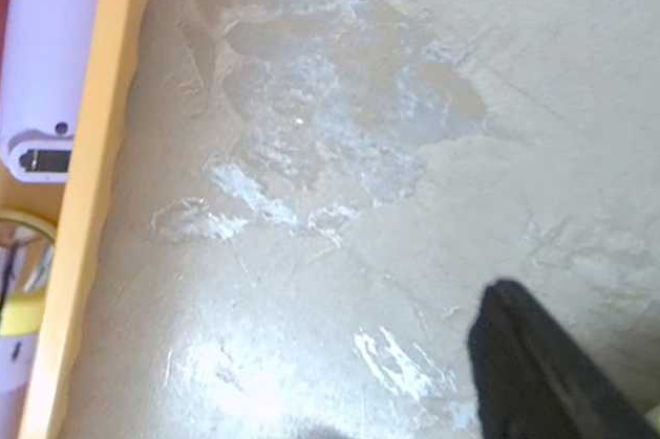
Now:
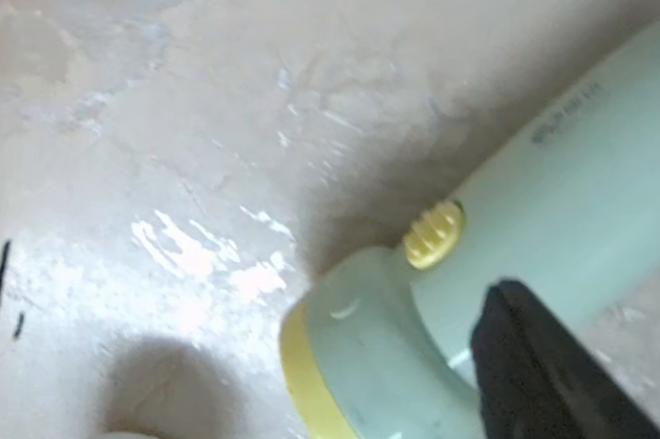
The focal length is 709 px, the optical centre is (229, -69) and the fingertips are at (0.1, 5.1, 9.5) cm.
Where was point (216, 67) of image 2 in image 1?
[466, 207]
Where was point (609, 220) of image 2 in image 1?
out of view
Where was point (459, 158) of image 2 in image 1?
out of view
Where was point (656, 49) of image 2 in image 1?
out of view
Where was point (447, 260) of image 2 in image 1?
out of view
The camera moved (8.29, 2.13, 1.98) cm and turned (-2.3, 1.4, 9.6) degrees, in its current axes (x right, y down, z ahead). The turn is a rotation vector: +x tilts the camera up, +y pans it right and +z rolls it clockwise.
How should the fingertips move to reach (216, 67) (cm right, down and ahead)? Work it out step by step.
Same point in image 1: (466, 207)
Lens distortion: small
Corrected for the turn = (466, 207) rotated by (2.3, -1.4, -9.6) degrees = (483, 132)
Parallax in x = 483 - 216 = 267 px
Pixels from centre = 483 - 229 = 254 px
Depth = (focal length * move right - pixels from centre * move ahead) / parallax = (709 * 8.29 - 254 * 1.98) / 267 = (5877.61 - 502.92) / 267 = 5374.69 / 267 = 20.1 cm
Right of the camera ≈ -0.4 cm
Down from the camera ≈ 3.6 cm
Offset = (right, down, depth) - fingertips = (-0.4, 3.6, 20.1) - (0.1, 5.1, 9.5) = (-0.5, -1.5, 10.6) cm
Between the fingers? no
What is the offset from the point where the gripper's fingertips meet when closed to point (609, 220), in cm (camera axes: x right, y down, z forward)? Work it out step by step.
Same point in image 1: out of view, so can't triangulate
Depth ≈ 15.2 cm
Right of the camera ≈ 8.2 cm
Down from the camera ≈ 5.8 cm
Offset = (right, down, depth) - fingertips = (8.2, 5.8, 15.2) - (0.1, 5.1, 9.5) = (8.1, 0.7, 5.7) cm
Between the fingers? no
